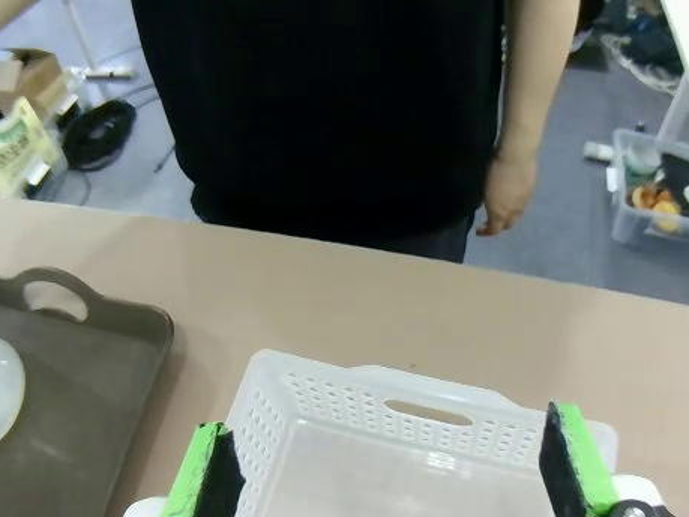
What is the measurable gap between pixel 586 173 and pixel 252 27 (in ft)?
5.110

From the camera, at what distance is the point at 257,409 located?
12.17 inches

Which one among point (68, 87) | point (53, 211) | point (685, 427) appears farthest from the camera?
point (68, 87)

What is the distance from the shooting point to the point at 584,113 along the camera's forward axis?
187.8 cm

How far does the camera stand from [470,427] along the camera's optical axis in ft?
0.982

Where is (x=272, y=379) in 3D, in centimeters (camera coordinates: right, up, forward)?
(-4.4, -7.2, 31.9)

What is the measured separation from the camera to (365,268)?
43.2 centimetres

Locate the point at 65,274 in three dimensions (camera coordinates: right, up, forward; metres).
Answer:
(-0.232, -0.009, 0.412)

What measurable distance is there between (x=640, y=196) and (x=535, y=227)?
33.4 cm

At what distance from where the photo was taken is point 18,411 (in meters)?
0.380

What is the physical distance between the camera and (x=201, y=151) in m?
0.517

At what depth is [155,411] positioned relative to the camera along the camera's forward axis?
377 mm

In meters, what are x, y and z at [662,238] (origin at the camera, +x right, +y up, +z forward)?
(0.978, 0.078, 1.483)

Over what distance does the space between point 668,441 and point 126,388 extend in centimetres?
39.9

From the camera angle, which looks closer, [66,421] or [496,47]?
[66,421]

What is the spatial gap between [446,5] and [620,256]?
4.351ft

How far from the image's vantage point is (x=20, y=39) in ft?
9.269

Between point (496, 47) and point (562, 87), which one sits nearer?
point (496, 47)

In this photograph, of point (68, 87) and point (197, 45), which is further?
point (68, 87)

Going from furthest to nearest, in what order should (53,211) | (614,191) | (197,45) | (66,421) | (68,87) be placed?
(68,87) → (614,191) → (53,211) → (197,45) → (66,421)

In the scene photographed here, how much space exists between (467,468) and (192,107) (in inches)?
15.05

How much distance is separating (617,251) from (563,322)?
1269 mm

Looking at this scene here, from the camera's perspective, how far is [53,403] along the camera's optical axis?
1.255 ft
